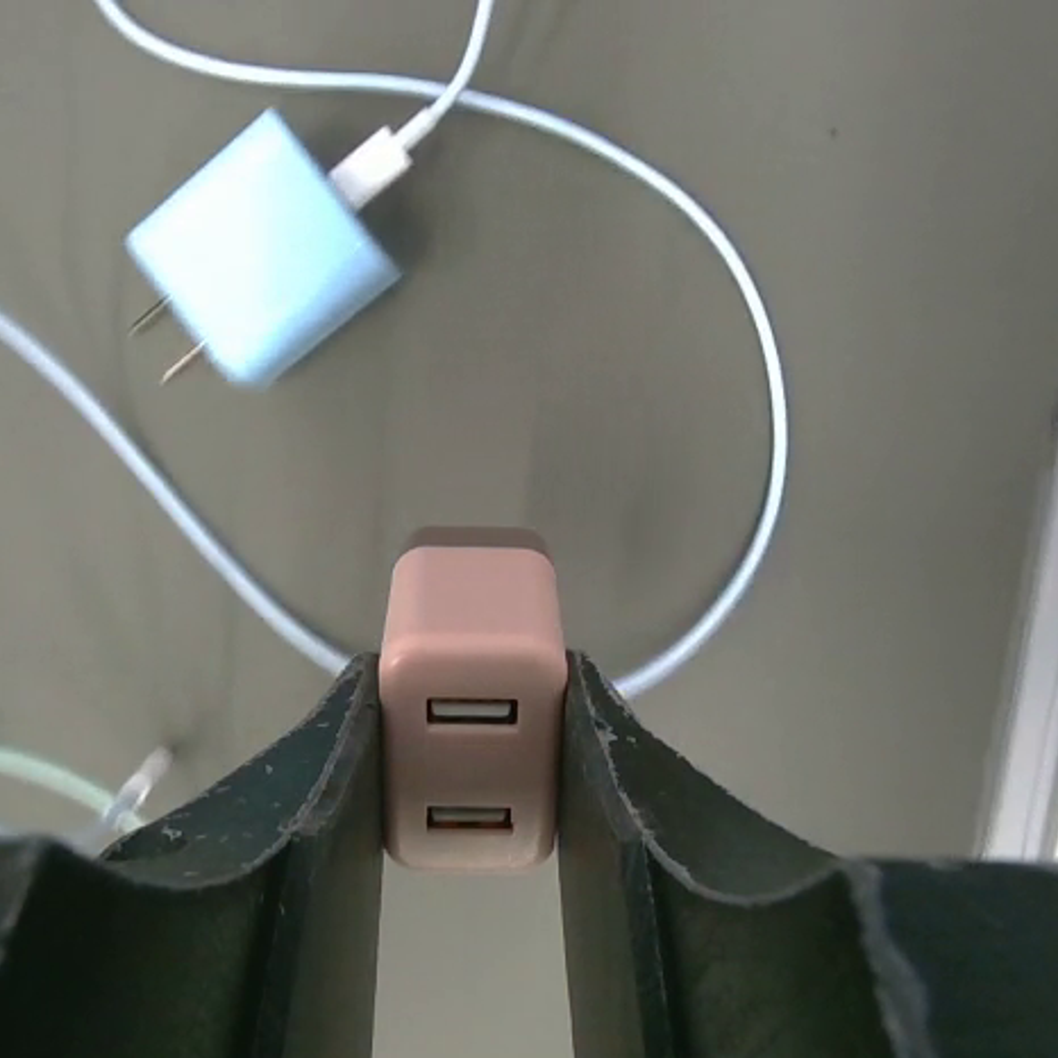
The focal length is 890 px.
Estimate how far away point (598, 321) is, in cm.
20.9
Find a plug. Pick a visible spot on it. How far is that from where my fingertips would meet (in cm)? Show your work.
Where the fingertips would meet: pixel (477, 673), depth ≈ 14.9 cm
Plug: pixel (259, 255), depth ≈ 18.7 cm
Ahead = object depth - fingertip depth = 18.7 - 14.9 = 3.8 cm
Right of the fingertips ≈ -4.7 cm
Down from the fingertips ≈ -8.3 cm
Straight-line distance = √(ahead² + right² + down²) = √(3.8² + (-4.7)² + (-8.3)²) = 10.3 cm
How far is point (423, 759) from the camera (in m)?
0.12
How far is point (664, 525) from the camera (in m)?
0.21
